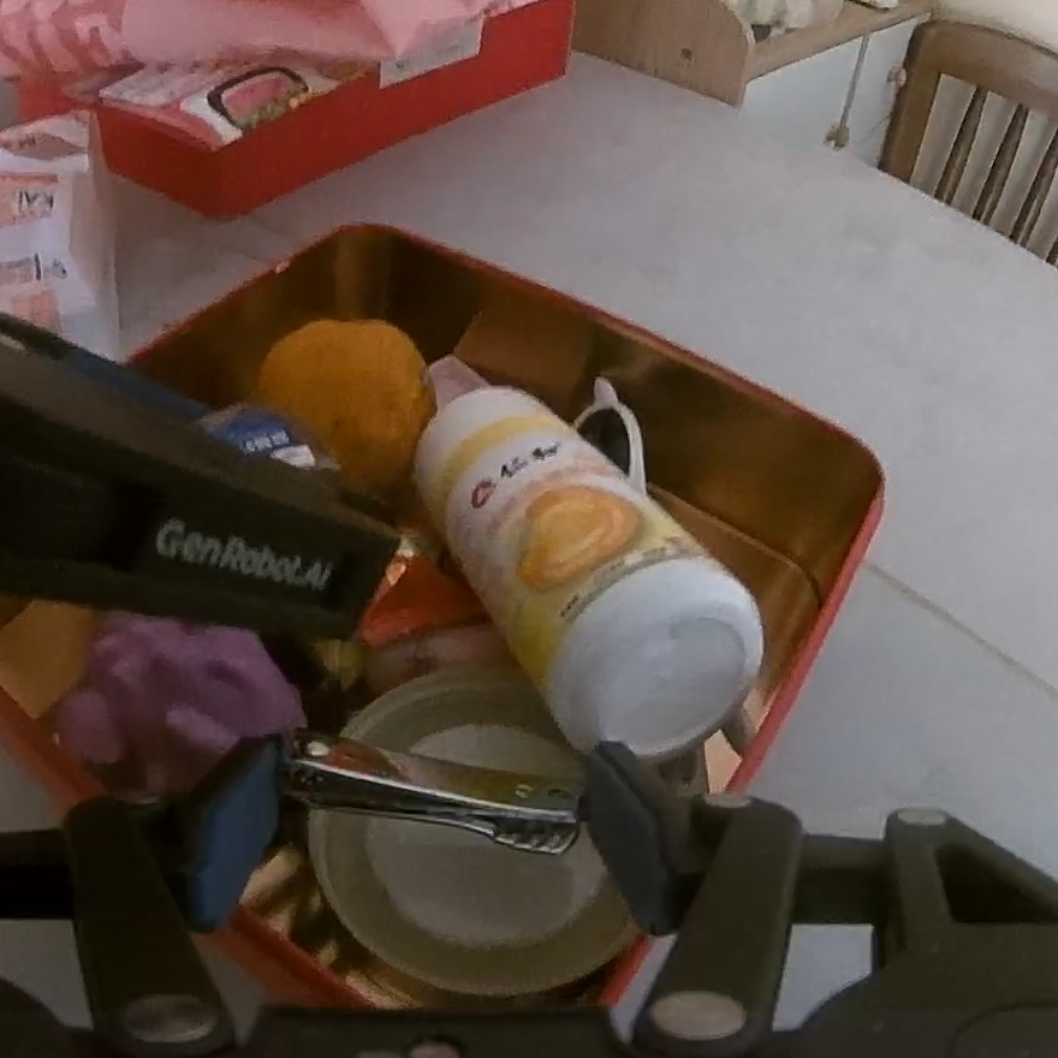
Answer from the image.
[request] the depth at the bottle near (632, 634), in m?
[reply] 0.159 m.
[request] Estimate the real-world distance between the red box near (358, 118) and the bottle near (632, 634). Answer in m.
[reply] 0.346 m.
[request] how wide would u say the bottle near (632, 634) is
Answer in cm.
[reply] 4.1 cm.
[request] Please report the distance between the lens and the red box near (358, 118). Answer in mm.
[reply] 406 mm.
